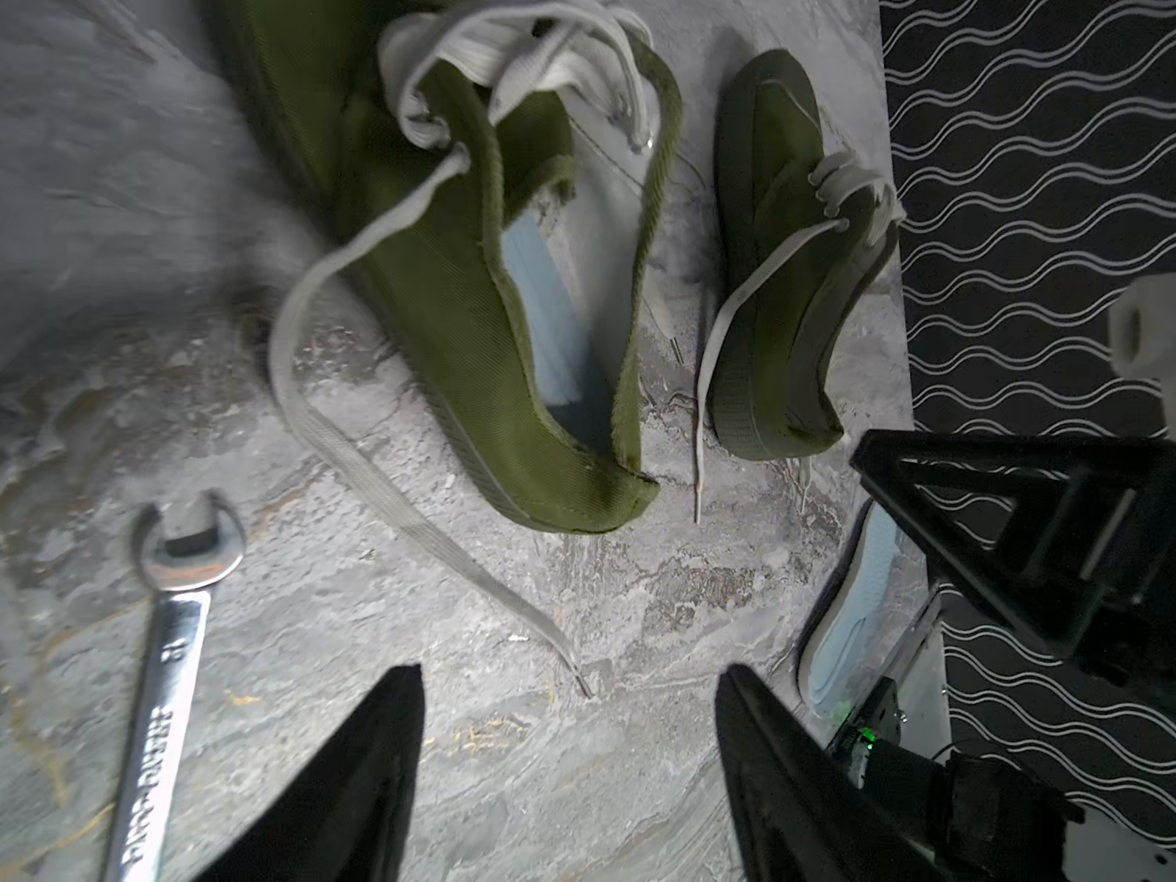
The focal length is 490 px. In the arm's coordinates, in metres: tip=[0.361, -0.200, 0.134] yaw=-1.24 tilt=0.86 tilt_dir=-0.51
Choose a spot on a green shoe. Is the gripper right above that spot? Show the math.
Green shoe: at (812, 212)
Where the gripper would land: (364, 576)
Offset right in the image ≈ 0.231 m
Offset up in the image ≈ 0.178 m
Image right, in the arm's axes = (cos(yaw), sin(yaw)) = (cos(-1.24), sin(-1.24)) = (0.325, -0.946)
Image up, in the arm's axes = (-sin(yaw), cos(yaw)) = (0.946, 0.325)
Move = offset right × image right + offset up × image up = 0.231 × (0.325, -0.946) + 0.178 × (0.946, 0.325) = (0.243, -0.161) m
New position = tip + move = (0.361, -0.200) + (0.243, -0.161) = (0.604, -0.361) m
Distance to move = √(0.243² + (-0.161)²) = 0.291 m
Lined up (within 0.02 m)? 0.291 ≥ 0.02, so no
